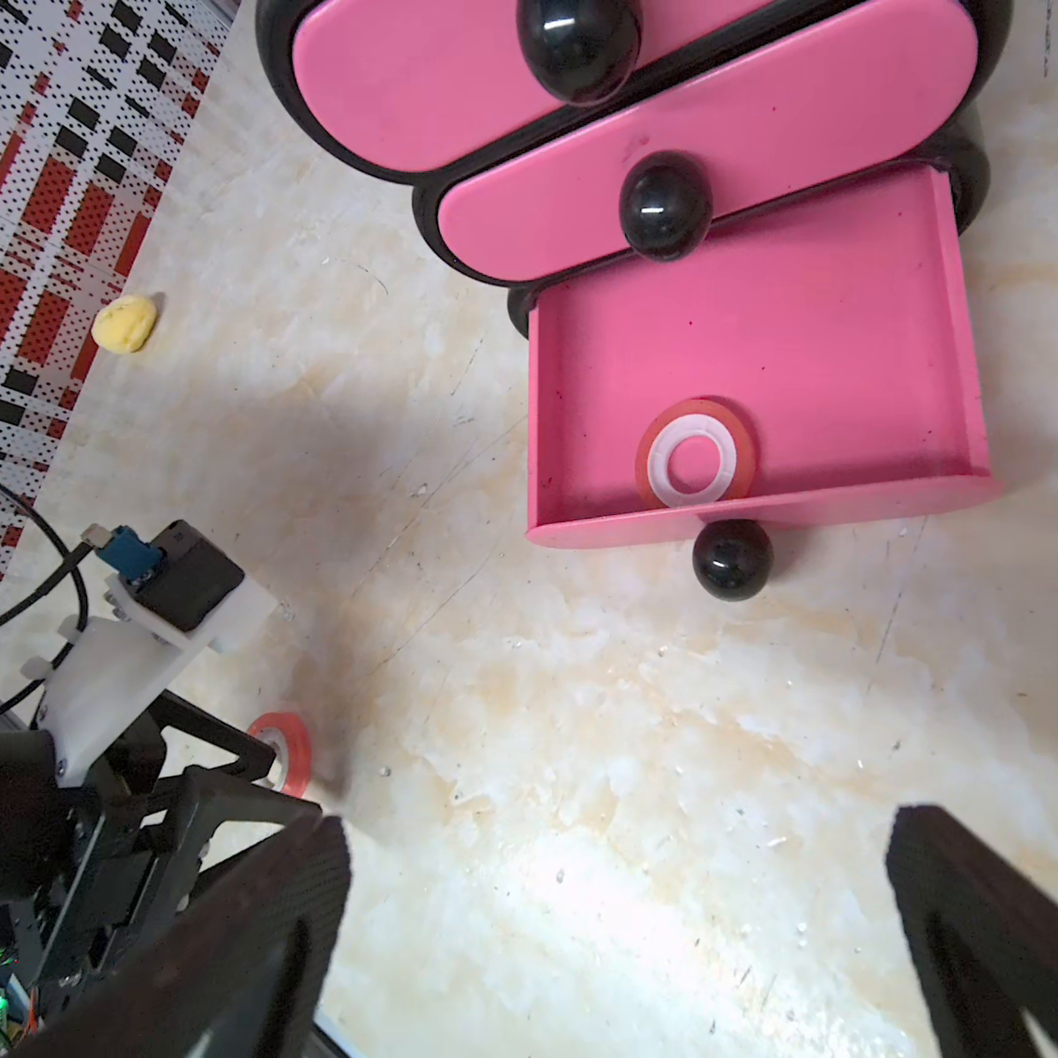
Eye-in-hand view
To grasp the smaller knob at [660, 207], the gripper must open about 3.0cm.
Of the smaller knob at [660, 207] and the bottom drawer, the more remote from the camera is the bottom drawer.
